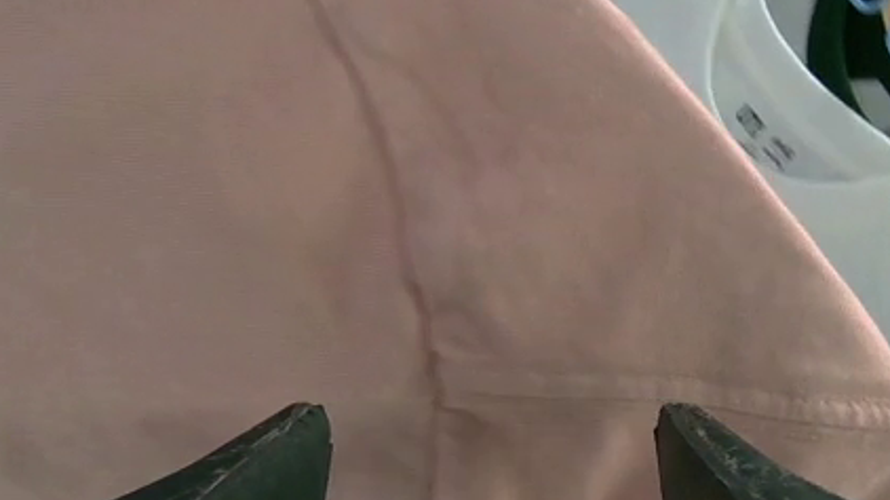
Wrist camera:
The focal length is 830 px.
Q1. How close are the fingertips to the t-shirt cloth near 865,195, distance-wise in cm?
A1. 34.5 centimeters

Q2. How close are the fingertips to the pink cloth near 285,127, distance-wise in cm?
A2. 6.4 centimeters

